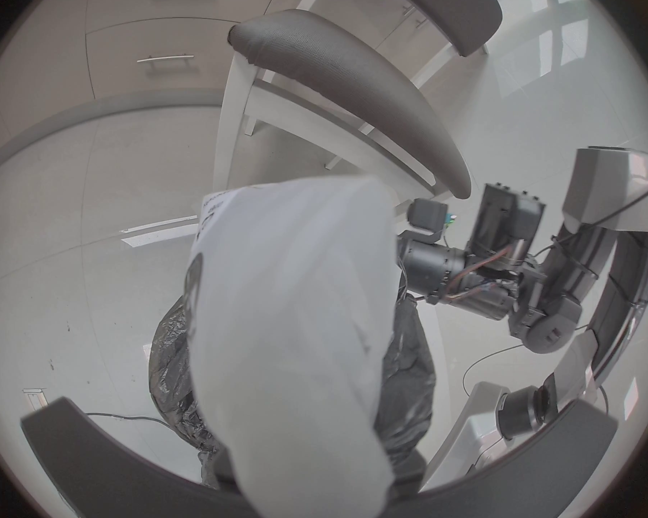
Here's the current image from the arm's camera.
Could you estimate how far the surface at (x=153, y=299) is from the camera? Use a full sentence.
From where the picture was taken, the surface at (x=153, y=299) is about 12.5 inches away.

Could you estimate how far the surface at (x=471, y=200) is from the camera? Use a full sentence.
From where the picture was taken, the surface at (x=471, y=200) is about 26.4 inches away.

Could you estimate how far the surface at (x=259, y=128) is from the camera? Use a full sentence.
From where the picture was taken, the surface at (x=259, y=128) is about 22.4 inches away.

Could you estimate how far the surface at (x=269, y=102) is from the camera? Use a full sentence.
From where the picture was taken, the surface at (x=269, y=102) is about 5.9 inches away.

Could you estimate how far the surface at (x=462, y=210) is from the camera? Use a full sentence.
From where the picture was taken, the surface at (x=462, y=210) is about 28.2 inches away.

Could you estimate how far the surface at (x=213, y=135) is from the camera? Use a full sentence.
From where the picture was taken, the surface at (x=213, y=135) is about 18.5 inches away.

